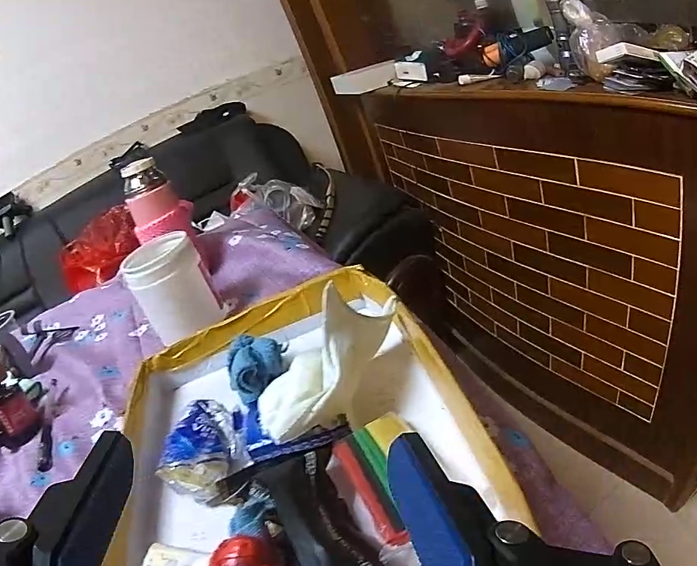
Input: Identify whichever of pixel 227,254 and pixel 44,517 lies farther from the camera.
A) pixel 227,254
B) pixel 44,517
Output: A
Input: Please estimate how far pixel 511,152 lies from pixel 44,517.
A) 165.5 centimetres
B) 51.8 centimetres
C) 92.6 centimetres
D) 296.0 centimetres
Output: C
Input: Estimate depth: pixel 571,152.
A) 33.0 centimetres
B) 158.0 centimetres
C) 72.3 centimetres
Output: C
